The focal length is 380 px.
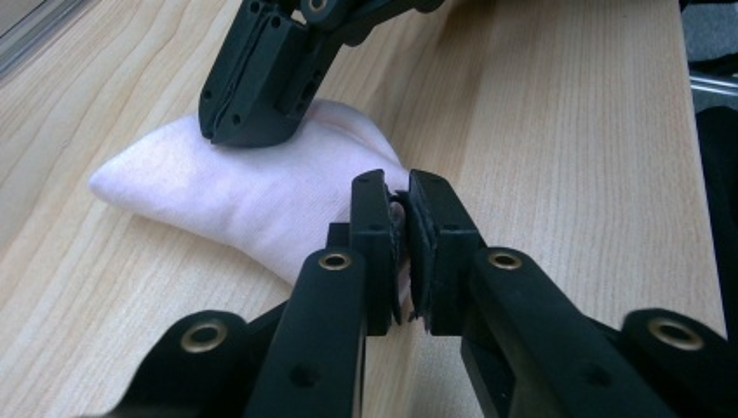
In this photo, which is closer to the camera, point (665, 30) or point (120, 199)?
point (120, 199)

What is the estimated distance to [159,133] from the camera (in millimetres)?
99

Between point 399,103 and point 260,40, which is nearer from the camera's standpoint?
point 260,40

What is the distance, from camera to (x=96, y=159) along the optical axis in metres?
0.146

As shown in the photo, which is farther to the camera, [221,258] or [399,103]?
[399,103]

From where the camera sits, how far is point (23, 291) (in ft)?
0.397

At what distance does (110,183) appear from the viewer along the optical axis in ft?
0.321

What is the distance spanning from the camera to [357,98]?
156 millimetres

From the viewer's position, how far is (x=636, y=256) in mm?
119

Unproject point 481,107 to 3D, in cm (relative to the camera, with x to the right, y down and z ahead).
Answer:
(4.5, -4.1, 15.1)

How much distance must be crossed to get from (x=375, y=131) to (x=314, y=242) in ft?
0.127

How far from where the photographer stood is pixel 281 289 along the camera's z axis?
0.387 feet

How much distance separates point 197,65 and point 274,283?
0.368 ft

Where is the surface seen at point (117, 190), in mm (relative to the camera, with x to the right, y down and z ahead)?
(-66, -5, 98)

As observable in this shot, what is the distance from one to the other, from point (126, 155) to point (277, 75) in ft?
0.145

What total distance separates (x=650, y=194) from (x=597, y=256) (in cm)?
3.3

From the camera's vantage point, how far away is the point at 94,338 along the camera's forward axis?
0.370 ft
